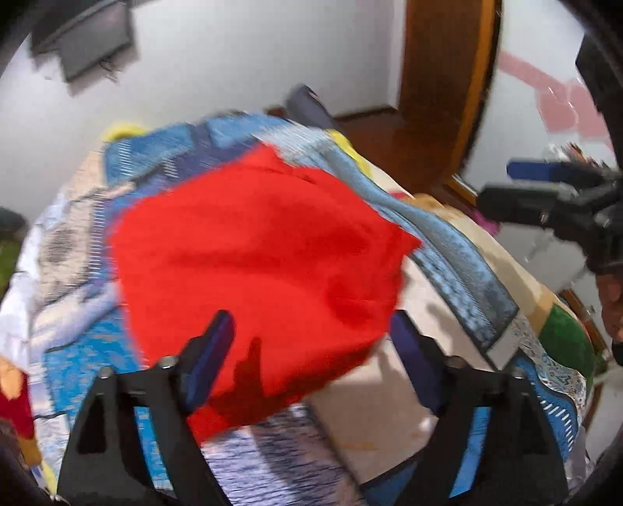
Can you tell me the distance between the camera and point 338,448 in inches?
5.68

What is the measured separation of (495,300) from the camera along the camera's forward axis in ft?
0.689

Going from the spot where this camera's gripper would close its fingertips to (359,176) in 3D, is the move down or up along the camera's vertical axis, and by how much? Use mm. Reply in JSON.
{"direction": "up", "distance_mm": 157}

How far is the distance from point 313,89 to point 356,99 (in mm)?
455

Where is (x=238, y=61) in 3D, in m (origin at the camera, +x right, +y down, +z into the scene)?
(-0.419, -1.073, 0.996)

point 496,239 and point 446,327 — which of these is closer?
point 446,327

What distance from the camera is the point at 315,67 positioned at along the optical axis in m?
1.278

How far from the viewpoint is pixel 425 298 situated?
0.740 feet

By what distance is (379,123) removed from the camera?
1.730 meters

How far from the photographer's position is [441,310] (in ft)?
0.711

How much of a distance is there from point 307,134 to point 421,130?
1.742 metres

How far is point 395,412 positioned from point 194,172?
459 mm

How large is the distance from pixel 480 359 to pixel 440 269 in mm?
110

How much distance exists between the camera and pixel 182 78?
887mm

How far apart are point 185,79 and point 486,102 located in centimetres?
152.4

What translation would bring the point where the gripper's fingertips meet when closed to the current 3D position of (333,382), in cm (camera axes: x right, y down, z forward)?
(1.9, 7.8, 5.3)

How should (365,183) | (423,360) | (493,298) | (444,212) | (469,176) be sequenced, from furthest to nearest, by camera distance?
(469,176) > (365,183) > (444,212) > (493,298) > (423,360)

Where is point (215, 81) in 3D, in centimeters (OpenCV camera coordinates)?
(-54.5, -95.2, 101.3)

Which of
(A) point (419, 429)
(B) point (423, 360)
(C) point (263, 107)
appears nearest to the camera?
(B) point (423, 360)

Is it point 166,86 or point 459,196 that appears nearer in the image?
point 166,86

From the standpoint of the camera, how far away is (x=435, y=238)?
0.257 meters

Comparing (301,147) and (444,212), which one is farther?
(301,147)

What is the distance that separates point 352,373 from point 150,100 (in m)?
1.441

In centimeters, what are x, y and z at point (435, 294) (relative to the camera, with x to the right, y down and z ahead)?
(12.9, 4.7, 22.6)

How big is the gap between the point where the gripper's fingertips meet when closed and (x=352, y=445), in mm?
129

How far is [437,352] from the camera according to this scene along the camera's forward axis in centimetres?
7.2

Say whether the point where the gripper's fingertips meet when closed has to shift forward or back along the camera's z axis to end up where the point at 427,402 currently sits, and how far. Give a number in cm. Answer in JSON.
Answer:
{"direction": "back", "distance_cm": 6.9}
